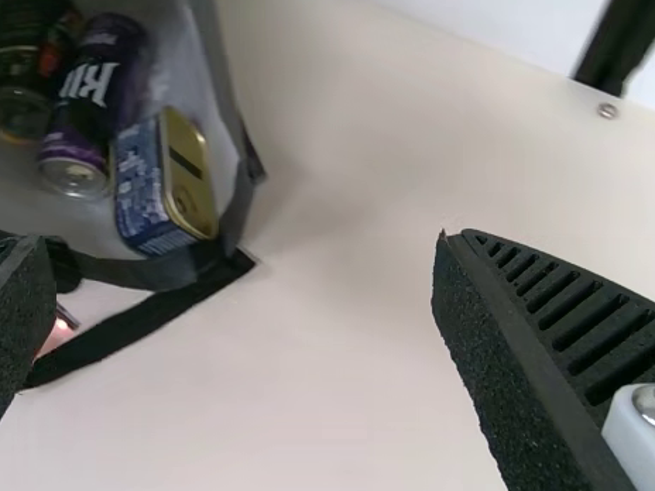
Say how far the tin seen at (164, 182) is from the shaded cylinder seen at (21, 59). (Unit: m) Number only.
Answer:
0.170
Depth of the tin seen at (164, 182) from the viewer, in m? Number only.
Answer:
0.350
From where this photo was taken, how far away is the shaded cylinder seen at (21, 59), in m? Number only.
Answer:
0.397
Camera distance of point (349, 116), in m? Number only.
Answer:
0.444
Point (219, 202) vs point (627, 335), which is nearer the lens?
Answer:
point (627, 335)
